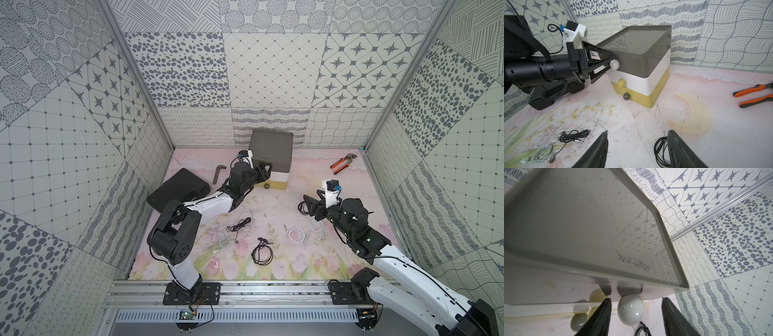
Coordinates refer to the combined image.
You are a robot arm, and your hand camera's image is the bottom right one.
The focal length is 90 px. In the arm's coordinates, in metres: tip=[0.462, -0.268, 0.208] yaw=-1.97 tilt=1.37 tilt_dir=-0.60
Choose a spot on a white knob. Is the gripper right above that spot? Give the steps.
White knob: pixel (630, 309)
Going straight down, the gripper lands at: (636, 303)
Gap right in the image ≈ -0.005 m
Gap up in the image ≈ -0.005 m
Image right, in the arm's axes = (cos(yaw), sin(yaw)) = (cos(-1.97), sin(-1.97)) = (-0.389, -0.921)
Image up, in the arm's axes = (-sin(yaw), cos(yaw)) = (0.921, -0.389)
Move = gap right × image right + gap up × image up = -0.005 × (-0.389, -0.921) + (-0.005) × (0.921, -0.389) = (-0.003, 0.007) m
New position = tip + move = (0.462, -0.268) + (-0.003, 0.007) = (0.459, -0.261) m
Length of the move = √((-0.003)² + 0.007²) = 0.008 m
Lined up (within 0.02 m)? 0.008 < 0.02, so yes
